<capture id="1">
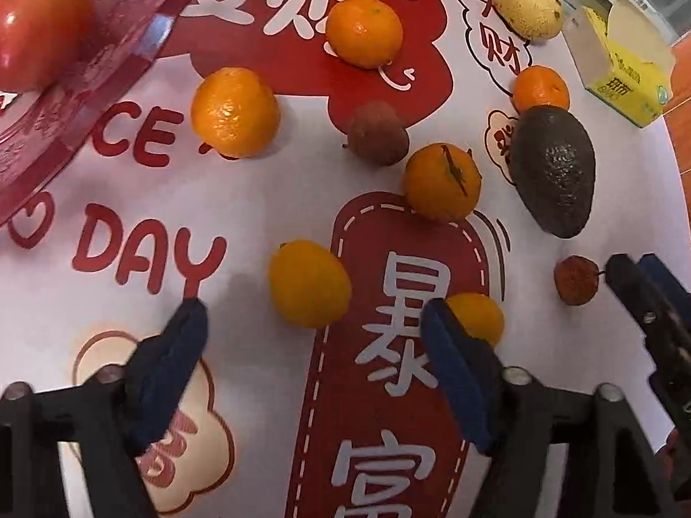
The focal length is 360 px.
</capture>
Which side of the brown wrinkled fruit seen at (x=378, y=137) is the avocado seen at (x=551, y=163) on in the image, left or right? right
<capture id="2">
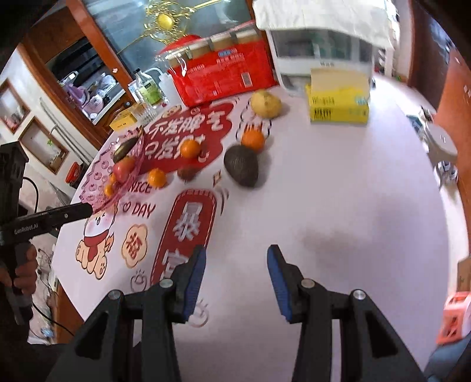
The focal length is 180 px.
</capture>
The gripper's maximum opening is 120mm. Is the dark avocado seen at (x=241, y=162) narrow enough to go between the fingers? Yes
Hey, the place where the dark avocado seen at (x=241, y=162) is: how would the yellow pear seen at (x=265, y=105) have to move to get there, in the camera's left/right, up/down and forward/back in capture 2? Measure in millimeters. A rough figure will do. 53 left, then 138 down, then 57 back
